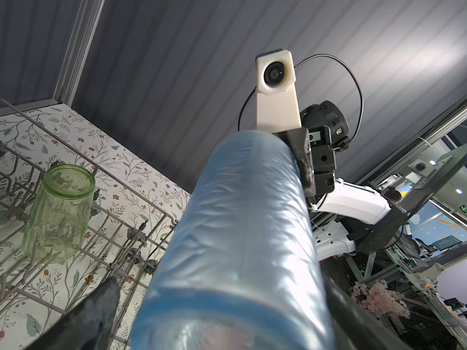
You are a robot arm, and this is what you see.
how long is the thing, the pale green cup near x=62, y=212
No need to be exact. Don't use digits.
fifteen centimetres

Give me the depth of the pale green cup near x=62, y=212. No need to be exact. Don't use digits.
twenty-seven centimetres

